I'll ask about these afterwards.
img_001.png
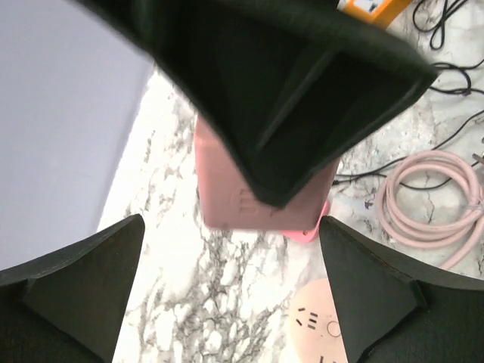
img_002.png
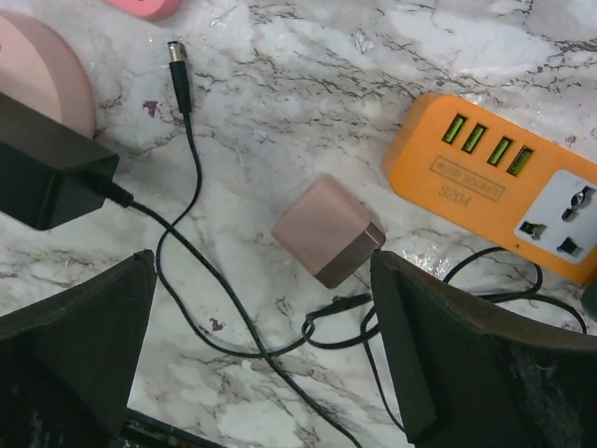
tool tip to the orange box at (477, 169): 10.1 centimeters
